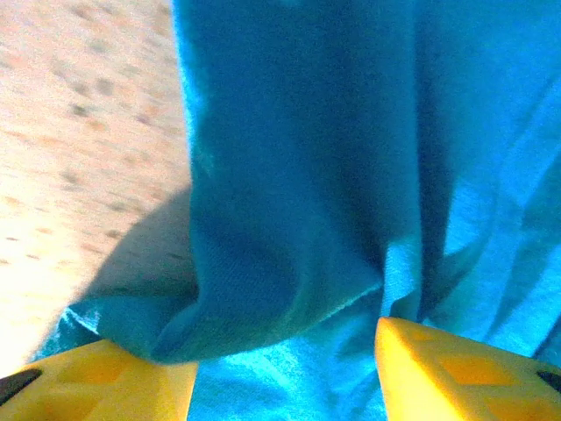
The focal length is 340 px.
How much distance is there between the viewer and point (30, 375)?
0.203 ft

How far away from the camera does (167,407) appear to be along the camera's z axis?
72 millimetres

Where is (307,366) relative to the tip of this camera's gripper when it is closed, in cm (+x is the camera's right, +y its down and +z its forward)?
(0.7, 1.5, 1.5)

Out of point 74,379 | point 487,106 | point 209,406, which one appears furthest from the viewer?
point 209,406

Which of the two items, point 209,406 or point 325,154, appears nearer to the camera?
point 325,154

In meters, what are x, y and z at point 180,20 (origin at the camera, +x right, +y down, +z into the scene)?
(-0.018, -0.034, 0.061)

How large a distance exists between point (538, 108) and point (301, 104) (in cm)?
6.6

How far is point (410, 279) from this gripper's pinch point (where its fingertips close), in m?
0.039

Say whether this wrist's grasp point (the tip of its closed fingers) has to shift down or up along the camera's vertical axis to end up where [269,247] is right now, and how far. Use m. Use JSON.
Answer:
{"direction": "up", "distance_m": 0.025}

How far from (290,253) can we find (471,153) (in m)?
0.055

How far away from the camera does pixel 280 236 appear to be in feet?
0.272

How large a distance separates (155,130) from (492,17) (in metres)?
0.078

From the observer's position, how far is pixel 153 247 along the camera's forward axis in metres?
0.080

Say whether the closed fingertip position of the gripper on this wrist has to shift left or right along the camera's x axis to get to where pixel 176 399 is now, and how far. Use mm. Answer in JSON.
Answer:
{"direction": "left", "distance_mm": 25}

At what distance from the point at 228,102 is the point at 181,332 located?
5.2 centimetres

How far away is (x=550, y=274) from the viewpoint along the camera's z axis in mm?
112

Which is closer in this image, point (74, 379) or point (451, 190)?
point (74, 379)

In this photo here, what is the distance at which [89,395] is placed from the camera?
0.058 meters

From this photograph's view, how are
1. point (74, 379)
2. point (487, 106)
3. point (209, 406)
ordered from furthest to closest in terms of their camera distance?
point (209, 406) > point (487, 106) > point (74, 379)

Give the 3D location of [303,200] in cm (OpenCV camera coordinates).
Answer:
(0.6, -0.2, 8.4)

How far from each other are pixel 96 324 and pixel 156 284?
0.62 inches

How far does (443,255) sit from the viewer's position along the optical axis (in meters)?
0.103

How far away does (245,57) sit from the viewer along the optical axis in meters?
0.069

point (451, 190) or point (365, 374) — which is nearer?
point (451, 190)

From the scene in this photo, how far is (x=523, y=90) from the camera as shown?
87 mm

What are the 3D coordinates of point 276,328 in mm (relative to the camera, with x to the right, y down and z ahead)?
(-1, 30, 86)

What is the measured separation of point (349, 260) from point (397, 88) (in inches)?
1.75
